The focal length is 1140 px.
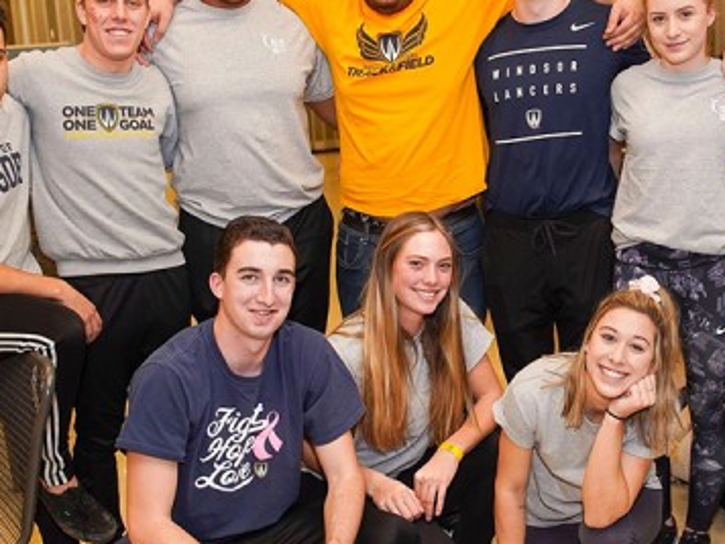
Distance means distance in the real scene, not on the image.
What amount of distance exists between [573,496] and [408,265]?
2.36 ft

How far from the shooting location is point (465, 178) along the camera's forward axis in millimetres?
3234

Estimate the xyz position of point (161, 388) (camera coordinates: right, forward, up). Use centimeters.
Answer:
(-43, 248, -25)

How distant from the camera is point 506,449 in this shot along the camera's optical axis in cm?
277

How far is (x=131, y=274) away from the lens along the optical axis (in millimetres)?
3079

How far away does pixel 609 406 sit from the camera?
2592 millimetres

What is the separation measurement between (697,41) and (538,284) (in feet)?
2.56

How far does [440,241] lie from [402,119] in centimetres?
50

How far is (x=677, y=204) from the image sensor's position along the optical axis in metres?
2.91

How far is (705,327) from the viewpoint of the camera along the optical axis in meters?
3.01

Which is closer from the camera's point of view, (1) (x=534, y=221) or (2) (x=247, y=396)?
(2) (x=247, y=396)

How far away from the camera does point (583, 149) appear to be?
3077mm

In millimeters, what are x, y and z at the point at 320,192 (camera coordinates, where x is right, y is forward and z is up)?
(-123, 3408, 237)

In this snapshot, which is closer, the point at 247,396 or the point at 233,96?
the point at 247,396

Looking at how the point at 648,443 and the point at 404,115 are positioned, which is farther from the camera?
the point at 404,115

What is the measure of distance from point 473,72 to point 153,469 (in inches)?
57.9

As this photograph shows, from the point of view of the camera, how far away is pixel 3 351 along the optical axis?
271cm

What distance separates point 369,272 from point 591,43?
878 millimetres

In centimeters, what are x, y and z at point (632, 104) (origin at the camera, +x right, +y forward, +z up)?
(71, 296, 44)

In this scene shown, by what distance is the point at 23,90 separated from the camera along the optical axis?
3034mm

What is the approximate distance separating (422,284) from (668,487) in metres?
1.04
